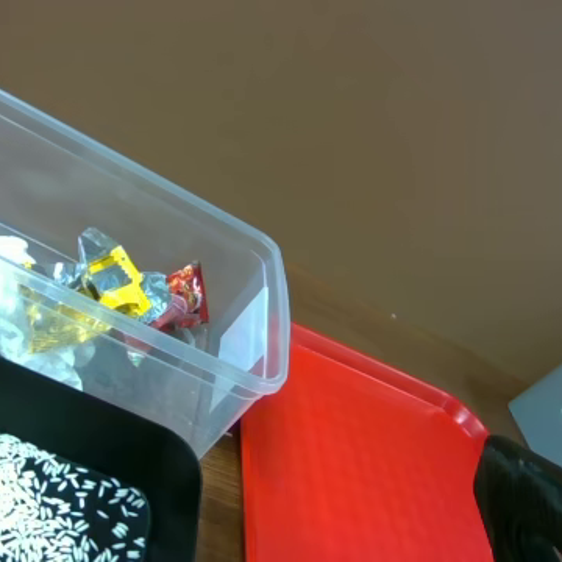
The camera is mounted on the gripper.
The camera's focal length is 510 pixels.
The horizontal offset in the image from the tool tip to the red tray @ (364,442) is 11.0 centimeters to the right.
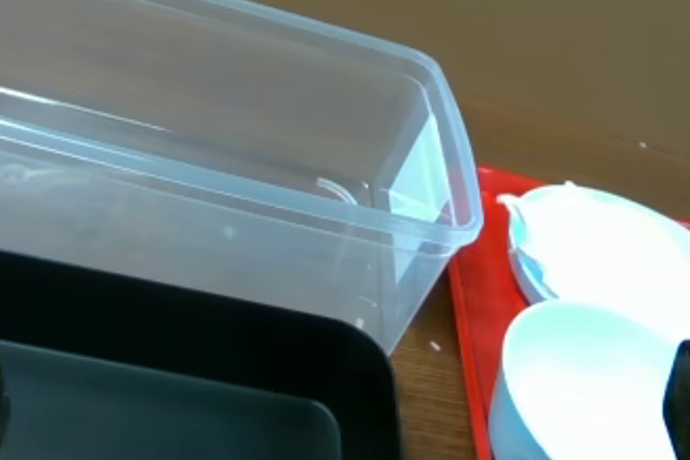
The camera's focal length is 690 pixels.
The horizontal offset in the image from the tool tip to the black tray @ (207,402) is 5.5 centimeters to the left.
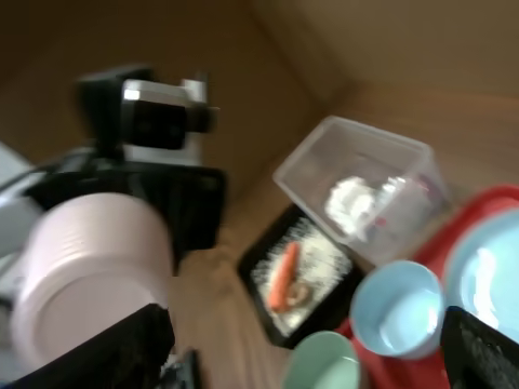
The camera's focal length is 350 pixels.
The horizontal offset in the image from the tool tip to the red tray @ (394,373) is 10.7 centimeters to the right.
